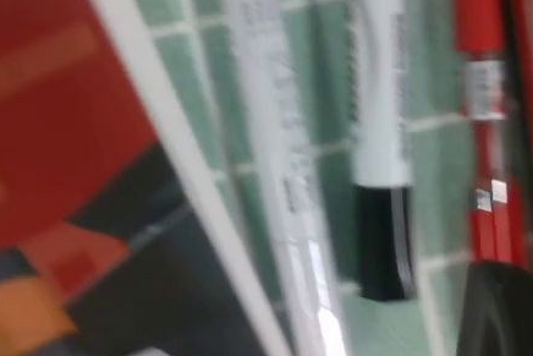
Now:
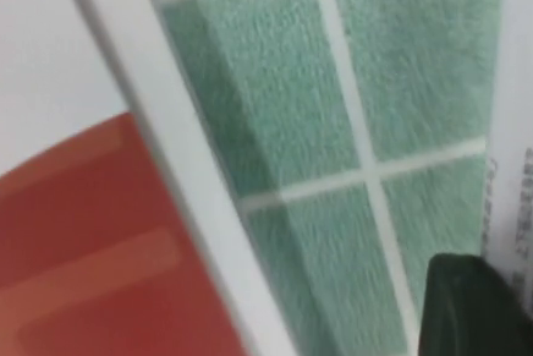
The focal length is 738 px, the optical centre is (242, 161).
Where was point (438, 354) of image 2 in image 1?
on the gripper
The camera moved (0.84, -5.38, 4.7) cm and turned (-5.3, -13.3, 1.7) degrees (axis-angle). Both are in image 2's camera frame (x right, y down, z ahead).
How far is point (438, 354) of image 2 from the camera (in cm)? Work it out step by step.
In image 1: it moves with the camera, so can't triangulate
Depth by eye ≈ 11.3 cm
